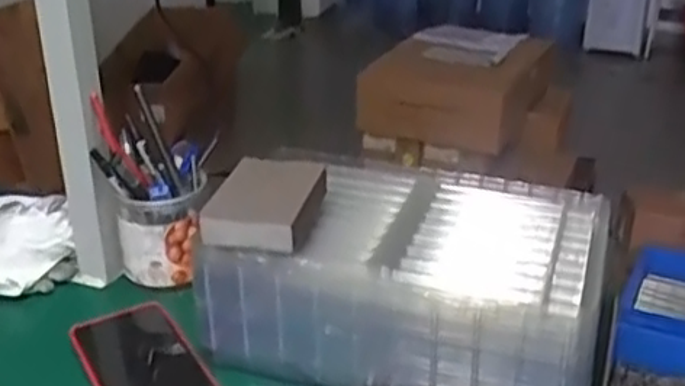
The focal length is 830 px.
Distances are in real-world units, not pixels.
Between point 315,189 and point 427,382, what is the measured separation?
0.160 m

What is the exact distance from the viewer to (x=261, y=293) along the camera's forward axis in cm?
57.7

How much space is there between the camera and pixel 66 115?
0.651 metres

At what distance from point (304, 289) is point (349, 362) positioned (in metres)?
0.063

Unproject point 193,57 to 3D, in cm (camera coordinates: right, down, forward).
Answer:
(-43.0, -39.2, 239.2)

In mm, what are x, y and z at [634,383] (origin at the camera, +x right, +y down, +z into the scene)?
(545, 355, 1552)

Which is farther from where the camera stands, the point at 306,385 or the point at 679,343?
the point at 679,343

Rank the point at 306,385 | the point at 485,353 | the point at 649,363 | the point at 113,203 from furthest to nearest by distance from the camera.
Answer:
the point at 649,363 > the point at 113,203 > the point at 306,385 > the point at 485,353

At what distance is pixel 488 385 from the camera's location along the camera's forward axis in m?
0.553

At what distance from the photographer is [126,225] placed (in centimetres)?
69.0

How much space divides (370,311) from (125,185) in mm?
243

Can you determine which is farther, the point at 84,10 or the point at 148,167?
the point at 148,167

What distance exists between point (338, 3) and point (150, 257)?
2.244 m

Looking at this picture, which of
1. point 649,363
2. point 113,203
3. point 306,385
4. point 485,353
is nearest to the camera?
point 485,353

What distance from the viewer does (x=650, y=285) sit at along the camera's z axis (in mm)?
1799

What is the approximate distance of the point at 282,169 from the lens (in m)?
0.627

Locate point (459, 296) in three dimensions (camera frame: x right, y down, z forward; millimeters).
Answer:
(75, 67, 536)

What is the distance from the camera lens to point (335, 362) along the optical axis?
583 millimetres

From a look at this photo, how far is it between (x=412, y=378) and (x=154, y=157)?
29.7cm

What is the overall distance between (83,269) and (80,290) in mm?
20

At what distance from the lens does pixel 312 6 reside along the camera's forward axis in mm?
2845

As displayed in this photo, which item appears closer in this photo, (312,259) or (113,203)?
(312,259)

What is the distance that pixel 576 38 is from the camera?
2.446 metres
